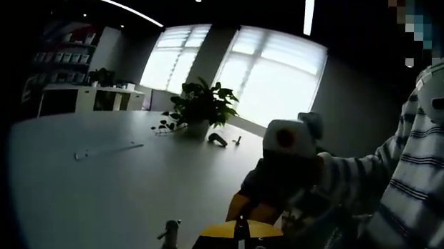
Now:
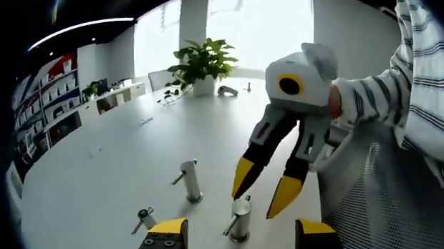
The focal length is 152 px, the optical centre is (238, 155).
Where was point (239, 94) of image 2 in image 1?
[227, 146]
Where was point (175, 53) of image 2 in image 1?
[183, 85]
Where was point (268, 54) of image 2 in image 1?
[265, 109]
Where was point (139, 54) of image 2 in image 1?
[151, 63]
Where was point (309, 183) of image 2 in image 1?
out of view
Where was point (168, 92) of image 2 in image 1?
[164, 122]
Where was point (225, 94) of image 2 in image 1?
[214, 141]
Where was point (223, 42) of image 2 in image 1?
[230, 92]
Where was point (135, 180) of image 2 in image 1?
[115, 209]
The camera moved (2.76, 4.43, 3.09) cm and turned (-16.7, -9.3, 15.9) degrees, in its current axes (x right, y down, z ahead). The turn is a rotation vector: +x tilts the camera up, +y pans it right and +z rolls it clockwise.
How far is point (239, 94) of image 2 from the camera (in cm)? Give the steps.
Same point in image 1: (227, 146)
Lens distortion: small
Corrected for the turn = (227, 146) rotated by (16.7, 9.3, -15.9) degrees = (243, 100)
Shift in y = 100 - 94 = 6 px, too small to triangulate
Depth by eye ≈ 90.2 cm
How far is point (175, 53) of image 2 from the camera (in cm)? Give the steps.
Same point in image 1: (183, 85)
Lens distortion: too large to triangulate
Depth by eye ≈ 68.8 cm
